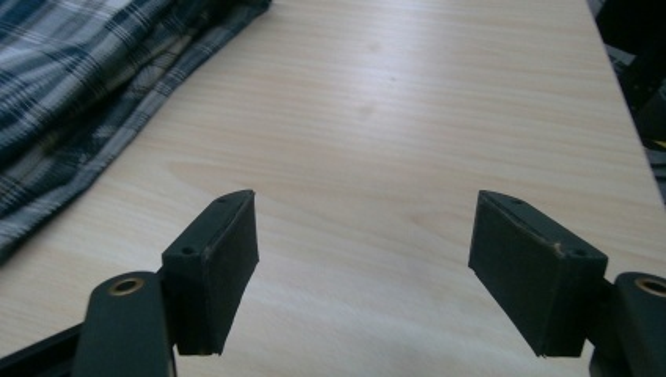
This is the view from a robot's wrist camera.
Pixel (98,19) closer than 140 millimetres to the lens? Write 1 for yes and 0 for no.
0
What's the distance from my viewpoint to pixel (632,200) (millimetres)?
Looks like 183 millimetres.
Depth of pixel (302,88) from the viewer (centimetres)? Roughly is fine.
Roughly 24 centimetres from the viewpoint.
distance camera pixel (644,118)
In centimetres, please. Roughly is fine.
About 117 centimetres.
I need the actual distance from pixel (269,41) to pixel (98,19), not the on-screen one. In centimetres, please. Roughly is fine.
Estimated: 12 centimetres.
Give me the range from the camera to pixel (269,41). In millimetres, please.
Approximately 283 millimetres.
